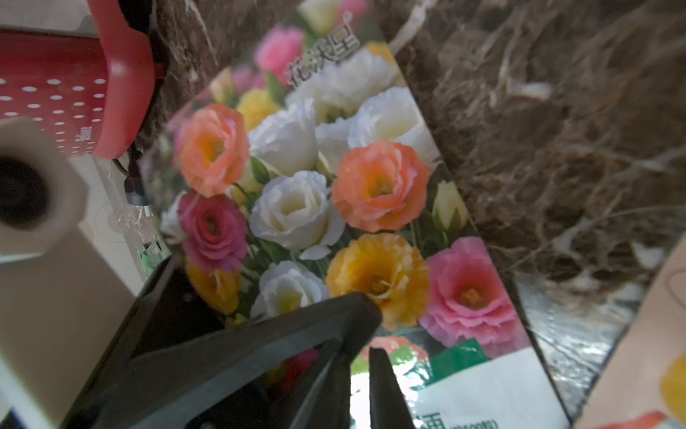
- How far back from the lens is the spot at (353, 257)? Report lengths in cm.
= 10.3
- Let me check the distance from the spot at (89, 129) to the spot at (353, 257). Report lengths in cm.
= 31.3
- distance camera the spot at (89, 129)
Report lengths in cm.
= 27.7
